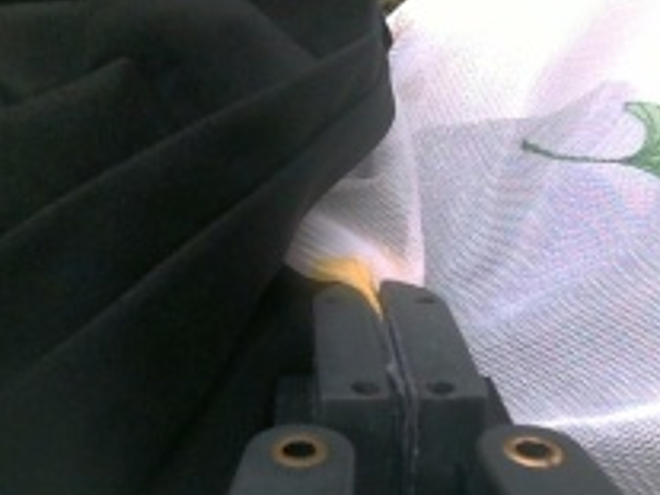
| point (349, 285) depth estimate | 5.6 inches |
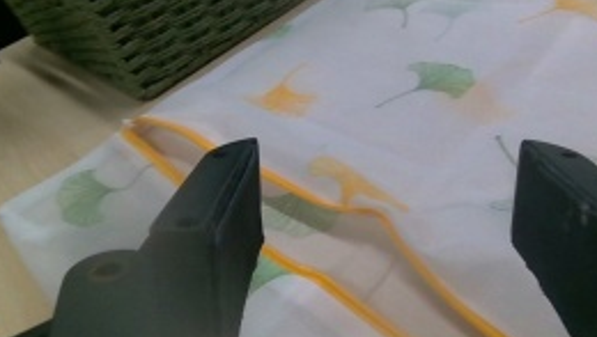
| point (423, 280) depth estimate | 7.8 inches |
